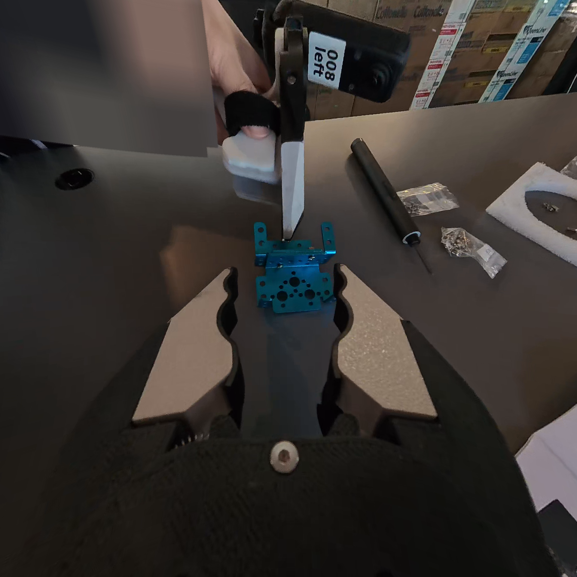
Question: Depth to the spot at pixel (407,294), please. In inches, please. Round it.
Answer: 8 in or so.

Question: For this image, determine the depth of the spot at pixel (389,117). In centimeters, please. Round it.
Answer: The depth is 35 cm.

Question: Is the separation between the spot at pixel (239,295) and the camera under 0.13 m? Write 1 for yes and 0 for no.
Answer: 0

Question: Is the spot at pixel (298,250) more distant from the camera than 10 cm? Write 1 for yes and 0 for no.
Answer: 1

